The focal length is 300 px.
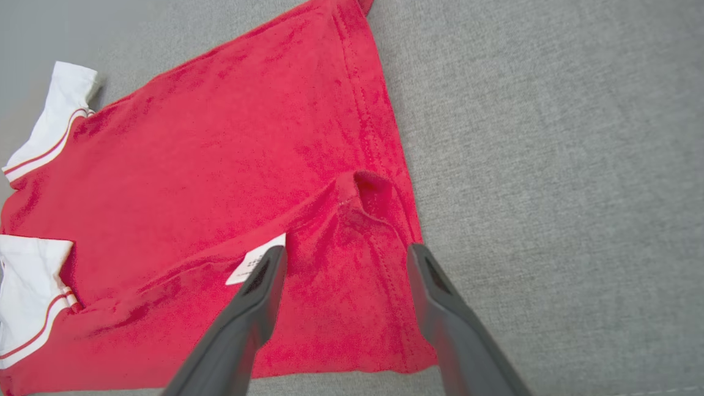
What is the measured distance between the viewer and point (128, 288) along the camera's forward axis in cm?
20.0

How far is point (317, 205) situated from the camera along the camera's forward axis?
15.7cm

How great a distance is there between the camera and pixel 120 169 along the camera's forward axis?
23.5 centimetres

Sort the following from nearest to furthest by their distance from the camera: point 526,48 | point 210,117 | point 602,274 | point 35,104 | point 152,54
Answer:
1. point 602,274
2. point 526,48
3. point 210,117
4. point 152,54
5. point 35,104

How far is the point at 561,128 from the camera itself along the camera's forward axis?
0.424 ft

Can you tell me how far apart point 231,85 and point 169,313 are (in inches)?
6.12

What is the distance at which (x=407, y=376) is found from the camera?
0.13 m

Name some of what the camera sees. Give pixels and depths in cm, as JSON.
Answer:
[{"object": "garment", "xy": [226, 165], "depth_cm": 19.6}]

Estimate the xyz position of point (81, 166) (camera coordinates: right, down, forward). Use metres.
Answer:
(-0.239, -0.029, 0.257)

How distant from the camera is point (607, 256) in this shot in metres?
0.11

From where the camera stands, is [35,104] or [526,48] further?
[35,104]

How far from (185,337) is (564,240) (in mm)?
202

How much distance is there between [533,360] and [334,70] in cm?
17.0

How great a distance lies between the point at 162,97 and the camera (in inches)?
9.21

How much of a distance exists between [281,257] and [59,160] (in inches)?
12.11

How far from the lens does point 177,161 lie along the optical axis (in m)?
0.21

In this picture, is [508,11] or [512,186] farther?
[508,11]

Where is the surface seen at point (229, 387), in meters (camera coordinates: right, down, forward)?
(-0.026, 0.040, 0.059)
